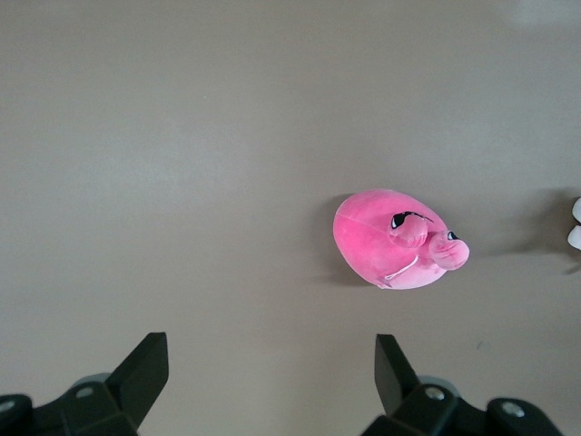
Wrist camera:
Camera-to-spot at 409,157 range? Around 62.5 centimeters.
What is the true 3D distance from the spot at 248,391 to the spot at 305,221? Roughly 34.3 centimeters in a straight line.
Compute the depth of the spot at 305,221 in camera coordinates. 63.4 centimeters.
Checking: how far is the spot at 15,32 from my camera right now? Estimated at 59.5 centimeters.
For the spot at 21,212 and the spot at 504,401, how much farther from the camera is the first? Roughly 52.8 centimeters farther from the camera.
Tell me how far into the scene the spot at 248,391 sits, measured from the camera. Roughly 66.6 centimeters.
